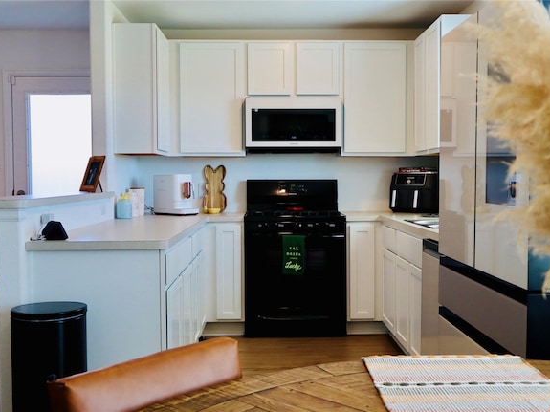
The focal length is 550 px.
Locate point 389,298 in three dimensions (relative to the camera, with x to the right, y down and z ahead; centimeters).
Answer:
(81, 66, 387)

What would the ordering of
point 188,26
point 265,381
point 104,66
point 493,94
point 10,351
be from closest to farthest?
1. point 493,94
2. point 265,381
3. point 10,351
4. point 104,66
5. point 188,26

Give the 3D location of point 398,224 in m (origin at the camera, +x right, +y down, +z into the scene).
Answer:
(0.81, 0.12, 3.55)

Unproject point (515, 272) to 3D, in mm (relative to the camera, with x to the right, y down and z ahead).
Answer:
(756, 211, 1709)

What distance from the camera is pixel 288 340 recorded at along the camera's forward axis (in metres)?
4.00

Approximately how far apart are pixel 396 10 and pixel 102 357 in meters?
3.08

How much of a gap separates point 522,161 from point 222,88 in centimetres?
388

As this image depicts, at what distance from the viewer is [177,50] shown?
4.22m

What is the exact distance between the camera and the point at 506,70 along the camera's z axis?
0.52 meters

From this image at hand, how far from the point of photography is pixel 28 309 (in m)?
2.22

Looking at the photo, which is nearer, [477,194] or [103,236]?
[477,194]

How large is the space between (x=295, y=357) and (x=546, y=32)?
3.36 metres

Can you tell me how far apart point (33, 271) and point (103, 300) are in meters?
0.32

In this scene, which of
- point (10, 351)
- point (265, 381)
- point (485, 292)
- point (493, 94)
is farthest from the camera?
point (10, 351)

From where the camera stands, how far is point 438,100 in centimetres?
358

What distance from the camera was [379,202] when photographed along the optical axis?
4.59 metres

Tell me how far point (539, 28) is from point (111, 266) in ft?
7.31

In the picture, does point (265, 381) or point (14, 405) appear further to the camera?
point (14, 405)

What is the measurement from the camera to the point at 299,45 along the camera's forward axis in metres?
4.19

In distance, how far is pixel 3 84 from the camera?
4.74 m

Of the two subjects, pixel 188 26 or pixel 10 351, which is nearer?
pixel 10 351

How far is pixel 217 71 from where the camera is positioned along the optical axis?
4.21 meters

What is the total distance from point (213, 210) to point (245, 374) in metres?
1.50
